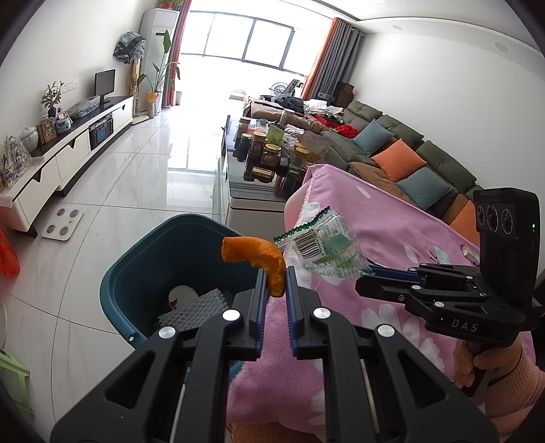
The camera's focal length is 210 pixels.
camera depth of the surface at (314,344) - 6cm
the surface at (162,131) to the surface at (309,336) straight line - 265cm
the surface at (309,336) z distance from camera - 7cm
